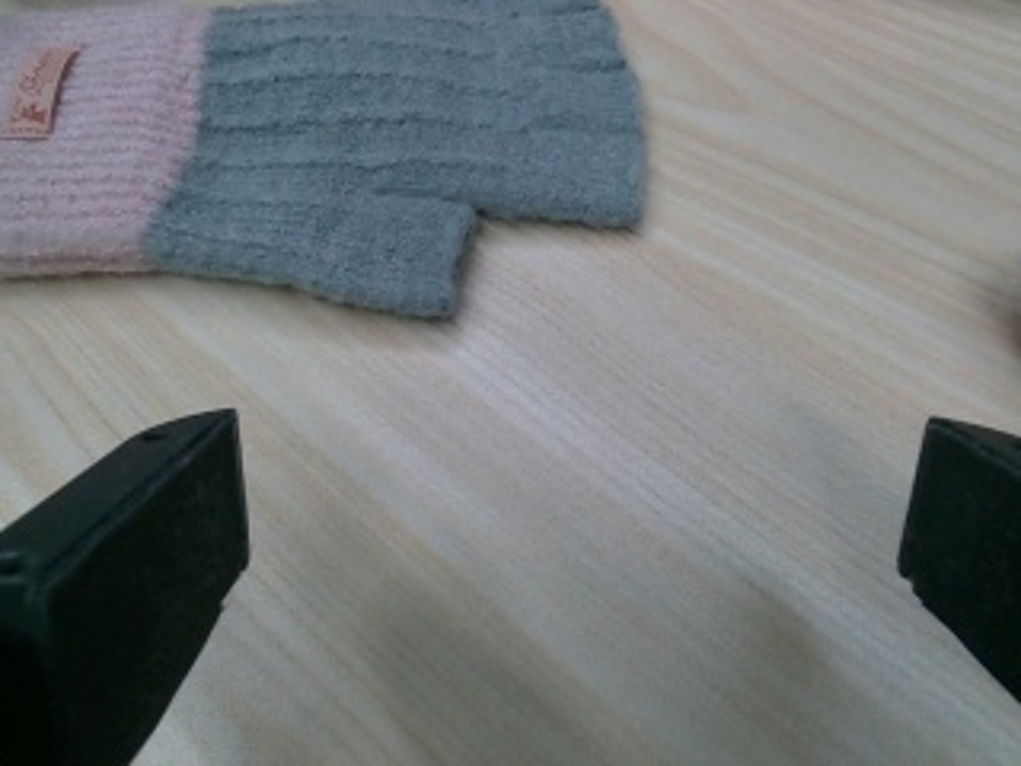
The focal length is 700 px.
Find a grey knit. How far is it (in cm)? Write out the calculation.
Pixel: (406, 113)
Endpoints: (193, 157), (642, 157)
Size in the image = 642 - 193 = 449 px
Physical size: about 10.1 cm
Distance from the camera = focal length * physical size / size in the image = 700 * 10.1 / 449 = 15.7 cm
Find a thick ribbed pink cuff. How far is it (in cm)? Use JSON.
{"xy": [36, 205], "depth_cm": 14.1}
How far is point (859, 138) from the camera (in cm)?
16.7
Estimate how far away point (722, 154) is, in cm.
16.5
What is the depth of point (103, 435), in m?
0.13
